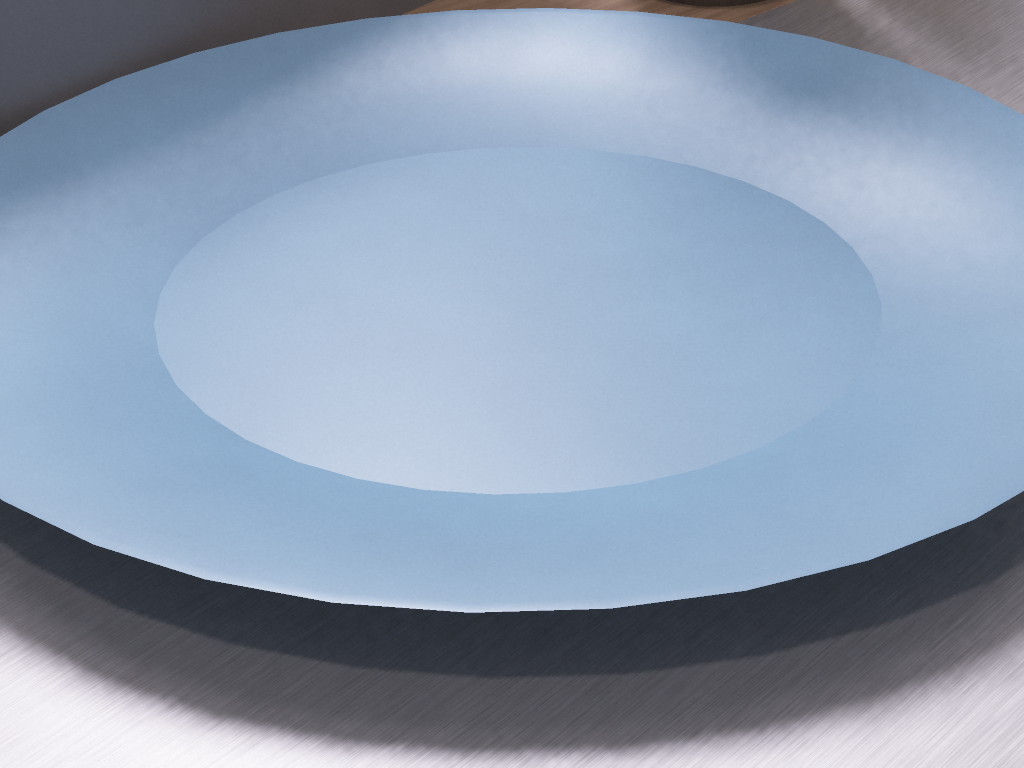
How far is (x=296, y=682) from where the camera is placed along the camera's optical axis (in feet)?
1.44

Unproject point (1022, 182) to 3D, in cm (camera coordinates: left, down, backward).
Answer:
(-11.4, -4.5, -57.0)

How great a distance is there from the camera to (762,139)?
605mm

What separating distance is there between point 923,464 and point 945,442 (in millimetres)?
10

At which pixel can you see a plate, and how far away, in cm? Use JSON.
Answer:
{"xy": [513, 310], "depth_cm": 54.3}

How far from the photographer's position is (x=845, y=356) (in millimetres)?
524

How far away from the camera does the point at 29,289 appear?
0.54 meters

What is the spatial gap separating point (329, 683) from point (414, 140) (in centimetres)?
20.8

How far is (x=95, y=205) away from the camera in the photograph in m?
0.57

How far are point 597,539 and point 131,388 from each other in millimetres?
111

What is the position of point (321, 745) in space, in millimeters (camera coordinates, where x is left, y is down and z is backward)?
(31, 60, -423)

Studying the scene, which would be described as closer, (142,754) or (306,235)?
(142,754)

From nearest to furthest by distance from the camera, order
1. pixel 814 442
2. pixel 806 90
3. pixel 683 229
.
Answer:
pixel 814 442
pixel 683 229
pixel 806 90

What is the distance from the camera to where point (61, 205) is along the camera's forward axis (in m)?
0.57

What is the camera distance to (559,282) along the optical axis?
0.55m

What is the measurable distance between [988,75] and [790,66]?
6.2cm

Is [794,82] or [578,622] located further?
[794,82]

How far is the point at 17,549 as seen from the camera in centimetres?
47.5
